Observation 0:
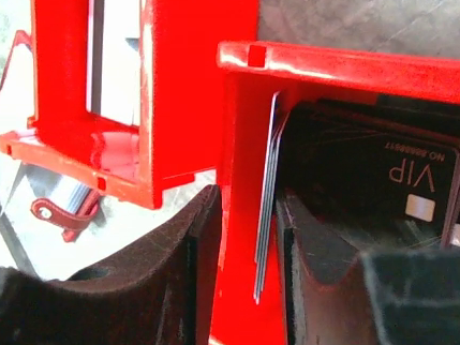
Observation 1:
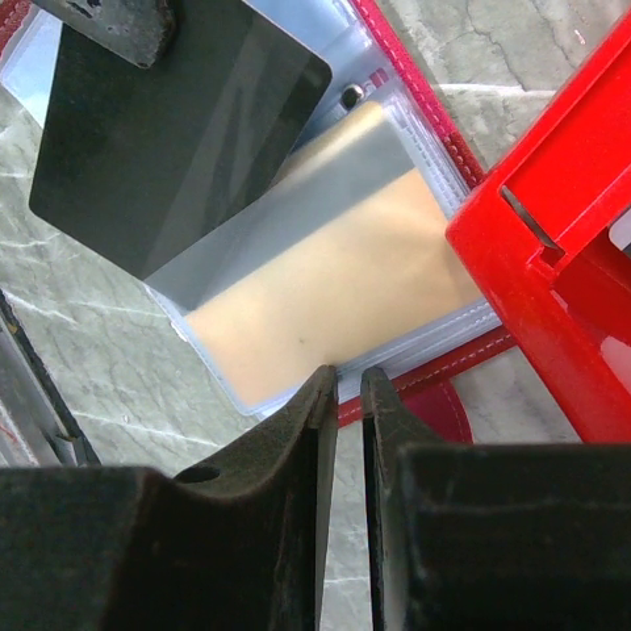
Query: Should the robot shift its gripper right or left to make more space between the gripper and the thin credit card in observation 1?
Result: right
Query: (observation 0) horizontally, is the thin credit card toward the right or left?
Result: right
